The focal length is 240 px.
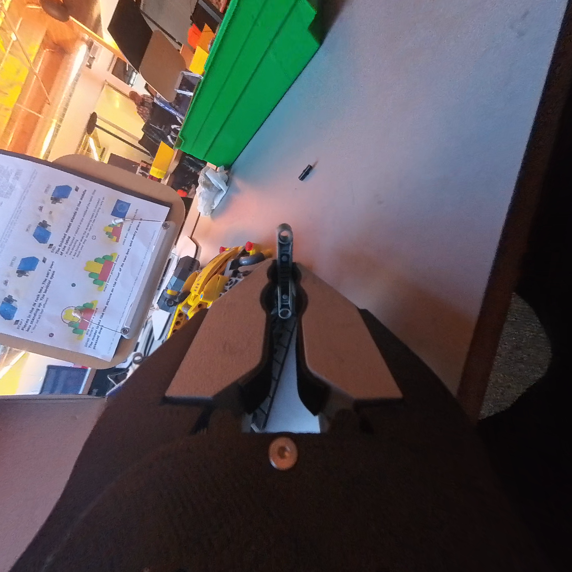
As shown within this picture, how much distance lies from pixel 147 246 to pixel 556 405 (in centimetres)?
48.8

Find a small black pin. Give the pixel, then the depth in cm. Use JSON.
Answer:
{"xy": [306, 172], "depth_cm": 23.0}

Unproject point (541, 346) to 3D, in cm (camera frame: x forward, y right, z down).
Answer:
(53.8, 57.2, 13.5)

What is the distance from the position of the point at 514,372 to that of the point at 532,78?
27.06 inches

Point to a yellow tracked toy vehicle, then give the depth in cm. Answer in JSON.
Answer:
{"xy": [210, 281], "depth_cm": 18.4}

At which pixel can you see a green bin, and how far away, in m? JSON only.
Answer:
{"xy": [247, 80], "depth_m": 0.339}

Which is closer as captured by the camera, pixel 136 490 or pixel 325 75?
pixel 136 490

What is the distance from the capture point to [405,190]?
140 millimetres

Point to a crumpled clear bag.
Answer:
(212, 189)

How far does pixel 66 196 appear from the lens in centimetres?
41.3

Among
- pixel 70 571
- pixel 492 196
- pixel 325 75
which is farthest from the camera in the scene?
pixel 325 75

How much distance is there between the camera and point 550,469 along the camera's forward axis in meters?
0.076

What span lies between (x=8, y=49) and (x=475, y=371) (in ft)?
23.951

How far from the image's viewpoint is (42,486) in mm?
387

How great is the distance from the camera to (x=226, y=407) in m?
0.065

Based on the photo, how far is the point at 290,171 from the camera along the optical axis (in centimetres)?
26.6

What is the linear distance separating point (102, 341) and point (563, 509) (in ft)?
1.683

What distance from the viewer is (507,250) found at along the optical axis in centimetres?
9.6

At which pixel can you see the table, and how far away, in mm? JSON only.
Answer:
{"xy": [402, 155], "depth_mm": 149}

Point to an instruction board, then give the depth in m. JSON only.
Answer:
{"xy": [77, 256], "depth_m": 0.408}

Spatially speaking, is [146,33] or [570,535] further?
[146,33]

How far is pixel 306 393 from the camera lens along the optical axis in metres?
0.074

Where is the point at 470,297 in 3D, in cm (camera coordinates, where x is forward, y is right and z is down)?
(9.9, 7.6, 0.5)
